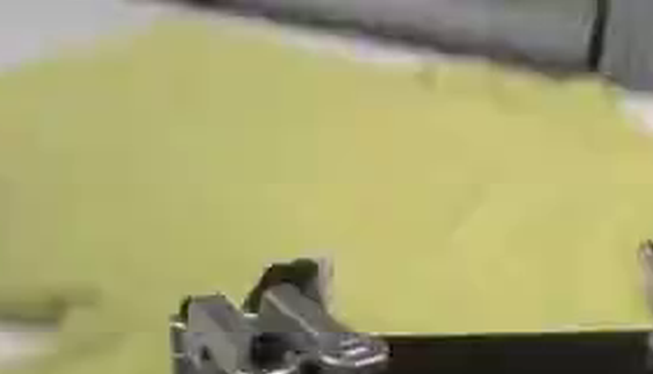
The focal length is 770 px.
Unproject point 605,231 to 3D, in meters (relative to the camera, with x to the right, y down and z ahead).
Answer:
(0.136, 0.022, 0.363)

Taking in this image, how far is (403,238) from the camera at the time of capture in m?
0.36

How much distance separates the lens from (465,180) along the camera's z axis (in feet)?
1.35

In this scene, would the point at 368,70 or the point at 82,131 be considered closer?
the point at 82,131

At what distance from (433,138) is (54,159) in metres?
0.20

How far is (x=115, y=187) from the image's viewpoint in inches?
15.78

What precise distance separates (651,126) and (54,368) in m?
0.36

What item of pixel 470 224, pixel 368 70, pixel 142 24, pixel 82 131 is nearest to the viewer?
pixel 470 224

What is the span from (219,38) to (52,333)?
13.40 inches

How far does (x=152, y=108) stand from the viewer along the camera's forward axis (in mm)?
491

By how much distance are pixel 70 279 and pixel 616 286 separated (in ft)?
0.74

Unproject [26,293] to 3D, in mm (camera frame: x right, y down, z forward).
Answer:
(-112, 40, 327)

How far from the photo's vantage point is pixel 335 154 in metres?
0.44

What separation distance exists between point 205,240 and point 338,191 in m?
0.07

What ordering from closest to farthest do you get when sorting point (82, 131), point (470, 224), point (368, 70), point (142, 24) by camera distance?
1. point (470, 224)
2. point (82, 131)
3. point (368, 70)
4. point (142, 24)

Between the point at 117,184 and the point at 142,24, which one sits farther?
the point at 142,24

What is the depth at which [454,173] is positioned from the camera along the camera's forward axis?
419 mm

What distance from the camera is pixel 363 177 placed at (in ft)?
1.36

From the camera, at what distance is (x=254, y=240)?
14.22 inches

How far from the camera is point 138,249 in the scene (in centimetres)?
35.4

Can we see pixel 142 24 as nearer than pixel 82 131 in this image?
No

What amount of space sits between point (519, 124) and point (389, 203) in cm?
13.0

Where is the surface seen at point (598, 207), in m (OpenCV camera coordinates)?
(0.140, 0.012, 0.383)
